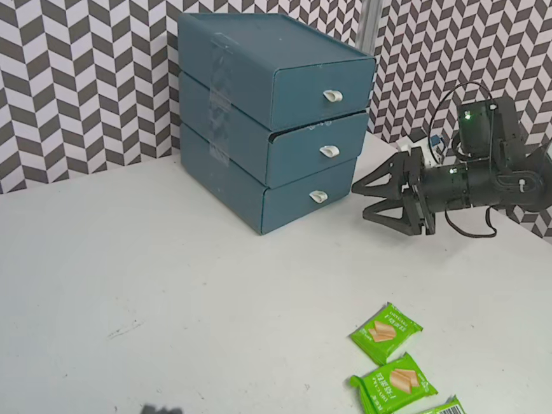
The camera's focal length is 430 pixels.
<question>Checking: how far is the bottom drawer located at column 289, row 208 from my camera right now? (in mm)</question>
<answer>about 625 millimeters</answer>
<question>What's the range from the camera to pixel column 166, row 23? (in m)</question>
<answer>about 0.662 meters</answer>
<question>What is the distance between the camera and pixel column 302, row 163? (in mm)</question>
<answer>about 598 millimeters</answer>
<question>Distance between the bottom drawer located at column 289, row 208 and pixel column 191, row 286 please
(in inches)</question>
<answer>about 6.6 inches</answer>
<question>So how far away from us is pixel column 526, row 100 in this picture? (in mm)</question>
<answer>about 695 millimeters</answer>
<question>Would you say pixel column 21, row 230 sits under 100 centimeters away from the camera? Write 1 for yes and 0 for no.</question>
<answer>1</answer>
